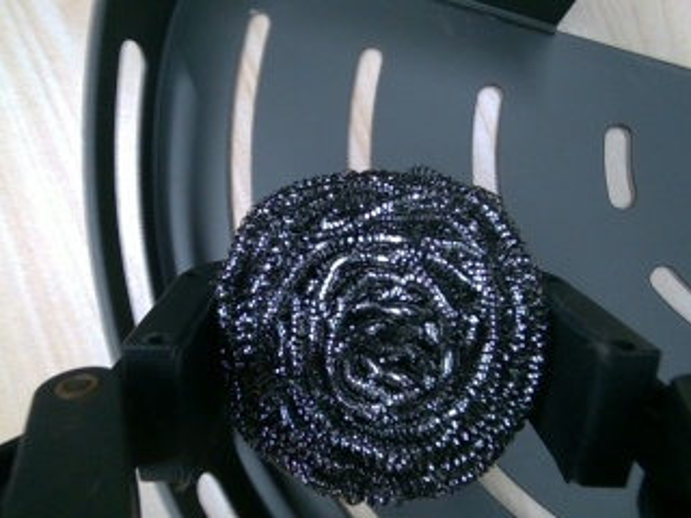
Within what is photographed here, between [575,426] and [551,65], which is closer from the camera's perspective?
[575,426]

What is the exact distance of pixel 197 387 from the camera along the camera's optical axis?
72mm

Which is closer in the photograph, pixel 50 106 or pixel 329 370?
pixel 329 370

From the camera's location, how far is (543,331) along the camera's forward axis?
7.7 cm

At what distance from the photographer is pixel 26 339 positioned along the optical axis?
6.47 inches

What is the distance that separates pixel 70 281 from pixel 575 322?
161 mm

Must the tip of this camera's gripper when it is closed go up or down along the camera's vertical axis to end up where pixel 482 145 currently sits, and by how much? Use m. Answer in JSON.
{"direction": "up", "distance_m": 0.043}

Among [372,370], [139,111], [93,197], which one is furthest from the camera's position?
[139,111]

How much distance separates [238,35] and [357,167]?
61 millimetres

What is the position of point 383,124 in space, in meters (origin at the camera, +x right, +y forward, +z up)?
(0.012, 0.156, 0.045)

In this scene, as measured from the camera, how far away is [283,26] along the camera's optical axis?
158mm

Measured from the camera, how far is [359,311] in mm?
69

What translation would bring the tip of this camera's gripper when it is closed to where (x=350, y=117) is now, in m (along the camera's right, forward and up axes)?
(-0.001, 0.044, 0.054)

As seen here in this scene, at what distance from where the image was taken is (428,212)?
2.80 inches

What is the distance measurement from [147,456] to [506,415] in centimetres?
5.4

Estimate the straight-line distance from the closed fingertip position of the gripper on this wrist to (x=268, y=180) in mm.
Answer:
63

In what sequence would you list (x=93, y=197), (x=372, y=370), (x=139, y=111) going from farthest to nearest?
(x=139, y=111), (x=93, y=197), (x=372, y=370)

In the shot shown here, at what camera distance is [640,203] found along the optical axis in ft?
0.494

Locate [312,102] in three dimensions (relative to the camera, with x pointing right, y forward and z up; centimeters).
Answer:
(-1.1, 15.7, 5.3)

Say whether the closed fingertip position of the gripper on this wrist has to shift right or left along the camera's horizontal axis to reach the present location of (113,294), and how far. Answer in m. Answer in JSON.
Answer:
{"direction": "left", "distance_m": 0.063}

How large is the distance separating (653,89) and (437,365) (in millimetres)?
133

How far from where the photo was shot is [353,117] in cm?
15.7

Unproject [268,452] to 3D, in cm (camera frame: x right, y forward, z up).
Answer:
(-1.2, 7.4, -3.1)

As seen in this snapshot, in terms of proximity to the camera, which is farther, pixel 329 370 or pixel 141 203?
pixel 141 203

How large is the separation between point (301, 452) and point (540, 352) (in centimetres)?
4.1

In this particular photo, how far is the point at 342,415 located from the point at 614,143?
0.132 metres

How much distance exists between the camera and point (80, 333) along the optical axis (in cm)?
16.3
